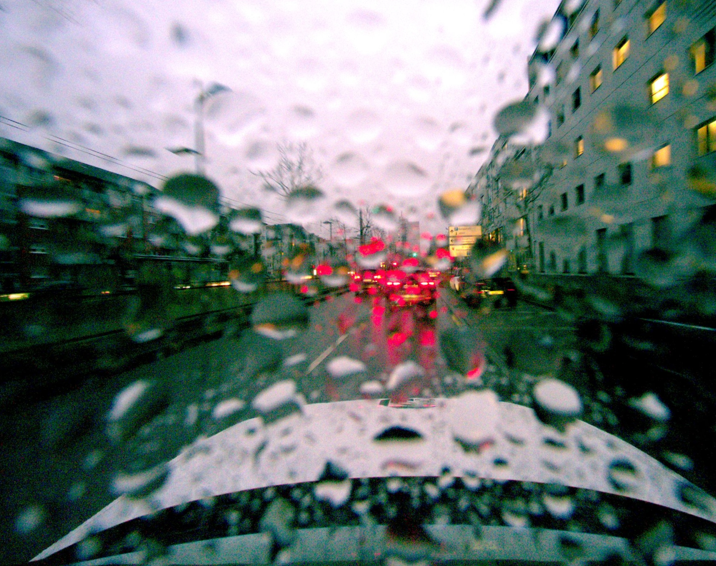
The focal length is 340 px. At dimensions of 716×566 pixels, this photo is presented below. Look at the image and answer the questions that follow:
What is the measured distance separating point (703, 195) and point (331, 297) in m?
17.8

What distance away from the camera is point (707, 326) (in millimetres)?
2402

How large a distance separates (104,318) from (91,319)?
0.56ft

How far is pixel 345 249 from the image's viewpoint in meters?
31.0

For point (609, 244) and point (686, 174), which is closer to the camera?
point (686, 174)

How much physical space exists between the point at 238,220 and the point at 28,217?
989 inches

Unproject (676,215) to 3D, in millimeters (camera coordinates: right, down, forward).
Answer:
(14719, -3053, 13873)

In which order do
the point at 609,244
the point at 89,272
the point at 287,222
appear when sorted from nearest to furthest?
1. the point at 287,222
2. the point at 609,244
3. the point at 89,272

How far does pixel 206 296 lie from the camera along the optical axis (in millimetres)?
9522

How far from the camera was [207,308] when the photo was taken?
31.6ft

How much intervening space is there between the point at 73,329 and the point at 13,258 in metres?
45.3

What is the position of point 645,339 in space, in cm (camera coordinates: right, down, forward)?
(288, 56, 309)

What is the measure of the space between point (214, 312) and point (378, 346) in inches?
194

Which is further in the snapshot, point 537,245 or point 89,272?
point 89,272

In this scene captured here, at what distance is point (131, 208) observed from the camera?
53.6 metres

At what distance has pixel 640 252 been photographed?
16.6 meters

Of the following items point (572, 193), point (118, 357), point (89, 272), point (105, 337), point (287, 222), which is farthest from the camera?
point (89, 272)

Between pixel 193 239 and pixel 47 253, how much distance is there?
2864 cm

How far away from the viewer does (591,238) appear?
70.9 ft

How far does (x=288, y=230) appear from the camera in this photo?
17441 millimetres

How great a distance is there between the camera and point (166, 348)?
7116 millimetres

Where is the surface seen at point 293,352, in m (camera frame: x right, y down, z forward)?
(-1.20, 1.32, 6.90)

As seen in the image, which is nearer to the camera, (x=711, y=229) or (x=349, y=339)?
(x=349, y=339)
